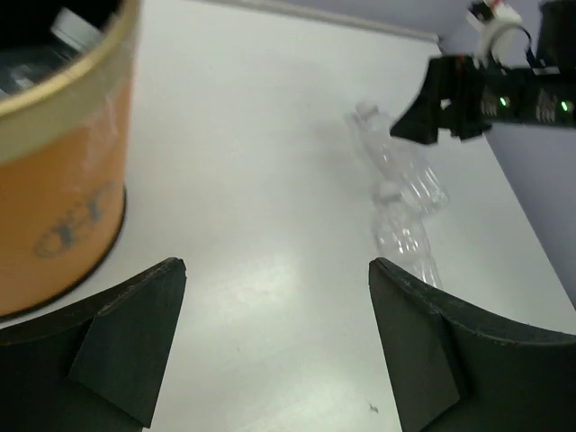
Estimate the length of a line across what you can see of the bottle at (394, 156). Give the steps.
True size ≈ 20.7 cm
Edge pixels: (356, 110), (438, 209)
Apparent size = sqrt((438 - 356)^2 + (209 - 110)^2) = 129 px
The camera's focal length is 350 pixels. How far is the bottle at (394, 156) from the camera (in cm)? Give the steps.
Depth = focal length * true size / apparent size = 350 * 20.7 / 129 = 56.2 cm
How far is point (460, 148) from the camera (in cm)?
71.1
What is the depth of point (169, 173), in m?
0.410
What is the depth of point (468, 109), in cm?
40.6
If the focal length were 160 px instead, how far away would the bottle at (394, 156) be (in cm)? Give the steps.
Depth = focal length * true size / apparent size = 160 * 20.7 / 129 = 25.7 cm
